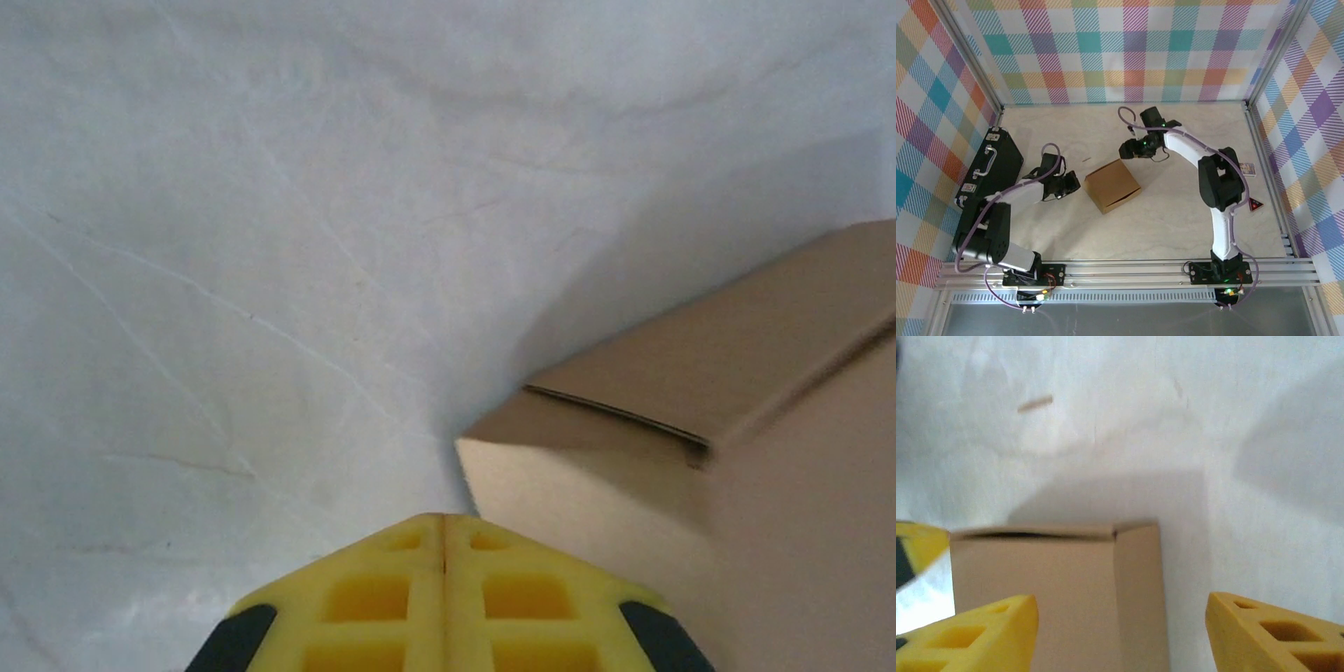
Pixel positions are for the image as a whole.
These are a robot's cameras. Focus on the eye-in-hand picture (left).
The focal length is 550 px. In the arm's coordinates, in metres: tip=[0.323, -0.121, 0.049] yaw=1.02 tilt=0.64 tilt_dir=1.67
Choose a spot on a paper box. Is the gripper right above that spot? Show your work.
Paper box: at (728, 420)
Where the gripper would land: (374, 492)
Gap right in the image: about 0.040 m
Gap up in the image: about 0.021 m
Image right, in the arm's axes = (cos(yaw), sin(yaw)) = (cos(1.02), sin(1.02)) = (0.523, 0.852)
Image up, in the arm's axes = (-sin(yaw), cos(yaw)) = (-0.852, 0.523)
Move = gap right * image right + gap up * image up = 0.040 * (0.523, 0.852) + 0.021 * (-0.852, 0.523) = (0.003, 0.045) m
Target = tip + move = (0.323, -0.121) + (0.003, 0.045) = (0.326, -0.076) m
Length of the move = sqrt(0.003^2 + 0.045^2) = 0.045 m
Lined up (within 0.02 m)? 0.045 >= 0.02, so no
